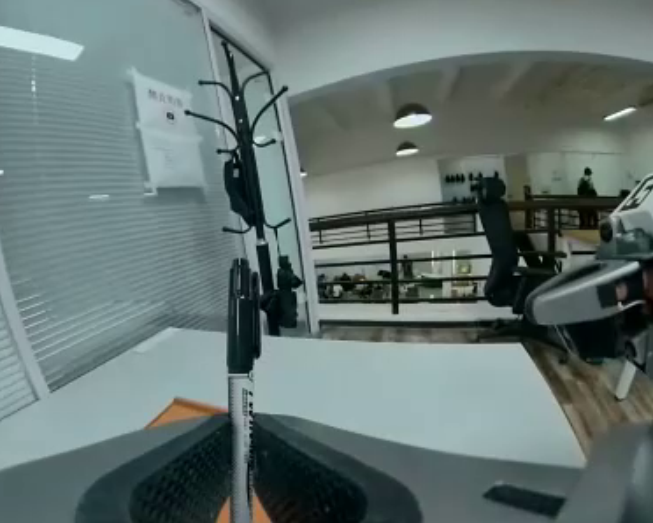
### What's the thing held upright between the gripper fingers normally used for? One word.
Writing

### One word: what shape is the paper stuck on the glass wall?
Rectangular

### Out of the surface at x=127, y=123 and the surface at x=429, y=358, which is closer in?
The surface at x=429, y=358

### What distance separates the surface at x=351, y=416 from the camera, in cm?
About 38.9 centimeters

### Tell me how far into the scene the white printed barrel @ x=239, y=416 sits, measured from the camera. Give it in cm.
About 9.4 centimeters

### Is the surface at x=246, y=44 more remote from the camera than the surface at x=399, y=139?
No

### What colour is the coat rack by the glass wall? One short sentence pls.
The coat rack is black.

